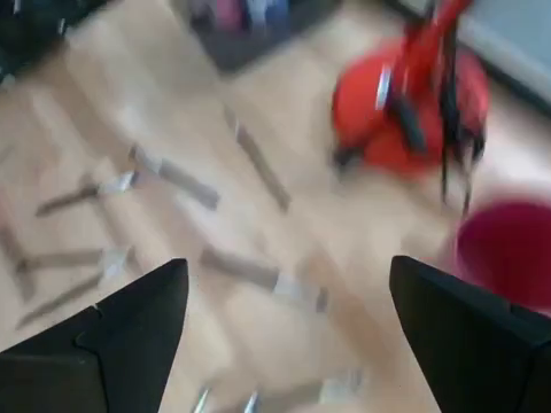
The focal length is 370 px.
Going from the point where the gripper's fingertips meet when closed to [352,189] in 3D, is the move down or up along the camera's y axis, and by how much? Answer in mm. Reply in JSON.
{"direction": "up", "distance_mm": 35}

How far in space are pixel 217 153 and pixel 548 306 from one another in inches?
12.51

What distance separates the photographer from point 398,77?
1.090 ft

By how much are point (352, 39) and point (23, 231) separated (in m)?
0.45

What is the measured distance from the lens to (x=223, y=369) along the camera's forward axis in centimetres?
33.8

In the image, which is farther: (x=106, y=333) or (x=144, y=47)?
(x=144, y=47)

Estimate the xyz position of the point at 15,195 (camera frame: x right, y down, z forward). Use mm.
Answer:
(-320, -13, 442)

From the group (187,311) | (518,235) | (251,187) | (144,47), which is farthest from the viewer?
(144,47)

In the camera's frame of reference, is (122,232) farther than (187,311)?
Yes

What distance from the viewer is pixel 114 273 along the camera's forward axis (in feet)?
1.27

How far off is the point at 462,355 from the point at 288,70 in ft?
1.33

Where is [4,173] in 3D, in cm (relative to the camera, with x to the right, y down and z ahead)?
(-34.6, -4.2, 45.6)

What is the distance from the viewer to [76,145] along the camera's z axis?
1.481 feet

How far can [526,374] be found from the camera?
62mm

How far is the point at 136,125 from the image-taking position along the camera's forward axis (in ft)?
1.46

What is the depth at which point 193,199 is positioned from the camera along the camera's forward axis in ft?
1.31

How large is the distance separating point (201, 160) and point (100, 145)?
0.447 feet

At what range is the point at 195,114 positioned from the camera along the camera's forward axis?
17.16 inches

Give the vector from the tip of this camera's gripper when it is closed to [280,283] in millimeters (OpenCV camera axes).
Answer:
(-2, 55, 245)

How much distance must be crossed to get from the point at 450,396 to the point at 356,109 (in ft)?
1.07

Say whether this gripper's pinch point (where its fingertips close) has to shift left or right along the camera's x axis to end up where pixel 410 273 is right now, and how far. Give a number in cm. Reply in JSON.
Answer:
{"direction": "right", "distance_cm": 2.8}

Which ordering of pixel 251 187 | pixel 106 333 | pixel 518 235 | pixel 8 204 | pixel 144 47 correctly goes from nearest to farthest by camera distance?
pixel 106 333 → pixel 518 235 → pixel 251 187 → pixel 8 204 → pixel 144 47

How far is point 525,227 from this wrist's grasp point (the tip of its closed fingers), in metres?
0.21

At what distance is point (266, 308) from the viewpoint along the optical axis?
350 millimetres

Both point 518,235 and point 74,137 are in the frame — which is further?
point 74,137

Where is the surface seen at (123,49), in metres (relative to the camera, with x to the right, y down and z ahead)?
(-0.205, -0.211, 0.490)
